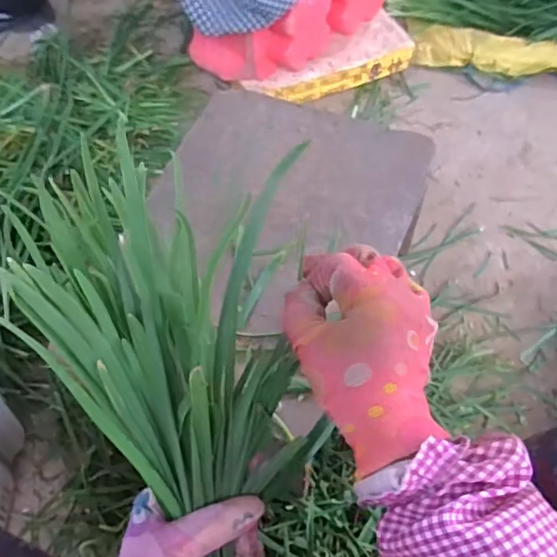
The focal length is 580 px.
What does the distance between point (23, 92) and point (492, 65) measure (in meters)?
0.823

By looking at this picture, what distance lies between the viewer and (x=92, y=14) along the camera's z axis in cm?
124.3

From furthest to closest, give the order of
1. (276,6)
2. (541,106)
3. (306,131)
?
(541,106), (276,6), (306,131)

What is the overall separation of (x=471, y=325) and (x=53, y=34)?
88.2 centimetres

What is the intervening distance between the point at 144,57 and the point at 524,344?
844 mm

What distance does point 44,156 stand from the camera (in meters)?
0.933

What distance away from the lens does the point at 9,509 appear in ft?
2.162

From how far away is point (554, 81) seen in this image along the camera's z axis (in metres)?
1.148

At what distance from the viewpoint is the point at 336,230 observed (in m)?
0.658

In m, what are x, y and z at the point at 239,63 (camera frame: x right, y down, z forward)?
(-0.069, -0.352, 1.079)

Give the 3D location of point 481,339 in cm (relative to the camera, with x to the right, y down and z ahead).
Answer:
(29.2, 9.7, 83.0)

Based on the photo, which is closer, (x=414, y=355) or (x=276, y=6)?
(x=414, y=355)

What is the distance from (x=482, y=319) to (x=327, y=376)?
0.596 m

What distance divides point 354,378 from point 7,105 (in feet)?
2.847

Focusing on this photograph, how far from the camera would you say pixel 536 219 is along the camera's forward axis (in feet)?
3.166

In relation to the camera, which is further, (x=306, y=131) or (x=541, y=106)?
(x=541, y=106)

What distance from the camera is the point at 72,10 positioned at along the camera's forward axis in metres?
1.236

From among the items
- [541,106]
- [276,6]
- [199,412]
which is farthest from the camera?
[541,106]

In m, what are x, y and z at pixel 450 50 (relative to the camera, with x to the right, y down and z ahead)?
(0.319, -0.403, 1.172)

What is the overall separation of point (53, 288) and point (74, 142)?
2.463 feet

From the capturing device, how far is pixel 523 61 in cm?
114.4

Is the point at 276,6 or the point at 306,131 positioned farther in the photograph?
the point at 276,6

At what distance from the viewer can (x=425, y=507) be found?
0.286m
